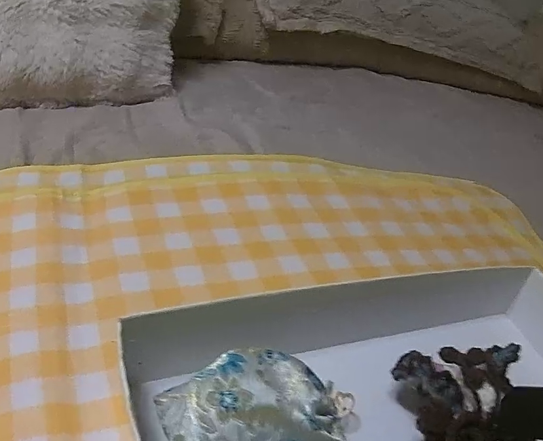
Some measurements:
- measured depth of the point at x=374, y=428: 10 inches
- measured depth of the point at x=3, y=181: 15 inches
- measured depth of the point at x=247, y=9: 30 inches
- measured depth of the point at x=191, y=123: 21 inches
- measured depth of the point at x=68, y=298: 12 inches
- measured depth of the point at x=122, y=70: 22 inches
